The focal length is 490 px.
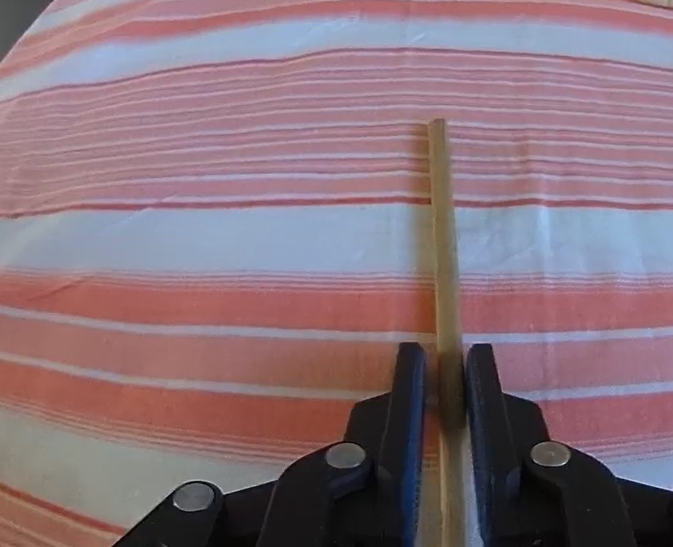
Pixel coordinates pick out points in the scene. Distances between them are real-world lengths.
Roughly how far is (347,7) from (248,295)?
15.5 centimetres

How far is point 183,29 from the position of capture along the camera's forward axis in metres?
0.230

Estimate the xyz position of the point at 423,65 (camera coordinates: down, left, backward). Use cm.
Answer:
(-8.6, -3.4, -18.9)

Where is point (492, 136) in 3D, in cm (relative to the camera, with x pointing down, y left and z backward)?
(-4.9, -5.5, -16.4)

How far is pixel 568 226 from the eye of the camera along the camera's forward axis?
0.466 feet

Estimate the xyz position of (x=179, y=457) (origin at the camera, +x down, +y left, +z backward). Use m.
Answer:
(0.051, 0.045, -0.126)

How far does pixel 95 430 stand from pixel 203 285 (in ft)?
0.191

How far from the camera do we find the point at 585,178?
15.0cm

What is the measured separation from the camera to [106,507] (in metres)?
0.122

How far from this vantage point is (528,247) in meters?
0.141

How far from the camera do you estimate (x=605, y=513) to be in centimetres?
5.8

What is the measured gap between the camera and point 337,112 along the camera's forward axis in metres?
0.181

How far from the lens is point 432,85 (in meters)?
0.182

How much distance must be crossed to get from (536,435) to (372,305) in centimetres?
6.8

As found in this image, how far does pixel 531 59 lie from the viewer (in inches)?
7.21

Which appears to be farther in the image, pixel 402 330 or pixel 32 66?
pixel 32 66

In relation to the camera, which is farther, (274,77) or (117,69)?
(117,69)

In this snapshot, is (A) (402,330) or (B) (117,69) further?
(B) (117,69)

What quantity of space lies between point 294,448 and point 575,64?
0.602 feet

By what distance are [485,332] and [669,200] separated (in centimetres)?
8.4

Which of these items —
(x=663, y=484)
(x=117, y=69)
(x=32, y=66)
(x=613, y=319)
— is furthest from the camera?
(x=32, y=66)

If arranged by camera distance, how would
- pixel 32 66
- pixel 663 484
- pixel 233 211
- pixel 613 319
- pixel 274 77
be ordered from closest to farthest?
pixel 663 484 → pixel 613 319 → pixel 233 211 → pixel 274 77 → pixel 32 66

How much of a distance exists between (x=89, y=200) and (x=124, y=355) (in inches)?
2.84
